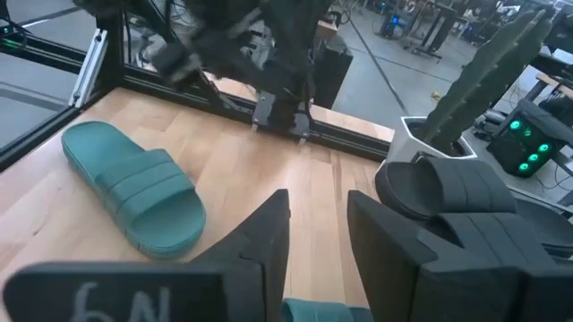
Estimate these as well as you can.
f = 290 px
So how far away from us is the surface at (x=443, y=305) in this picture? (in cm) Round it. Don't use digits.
five centimetres

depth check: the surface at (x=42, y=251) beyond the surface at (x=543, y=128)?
no

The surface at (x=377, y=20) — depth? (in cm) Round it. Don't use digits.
five hundred two centimetres

